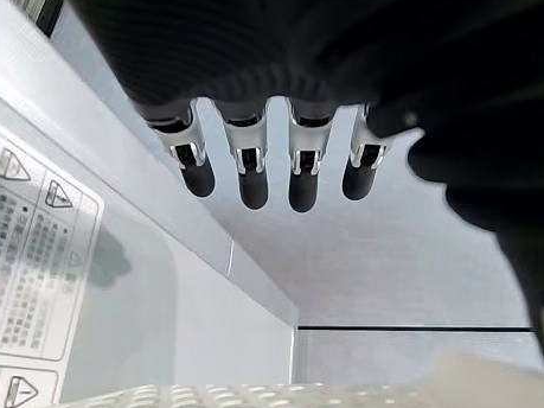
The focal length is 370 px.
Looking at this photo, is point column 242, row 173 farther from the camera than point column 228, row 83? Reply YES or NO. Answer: YES
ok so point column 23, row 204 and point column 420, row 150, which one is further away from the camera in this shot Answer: It would be point column 23, row 204.
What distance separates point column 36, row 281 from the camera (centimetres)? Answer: Around 12.5 cm.
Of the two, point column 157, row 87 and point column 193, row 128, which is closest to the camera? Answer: Going with point column 157, row 87.
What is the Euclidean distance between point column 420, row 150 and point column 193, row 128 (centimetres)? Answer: Looks like 9.0 cm.
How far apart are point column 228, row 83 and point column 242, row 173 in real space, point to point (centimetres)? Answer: 9.7 cm or so.
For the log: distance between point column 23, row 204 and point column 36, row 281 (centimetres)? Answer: Somewhere around 2.6 cm.
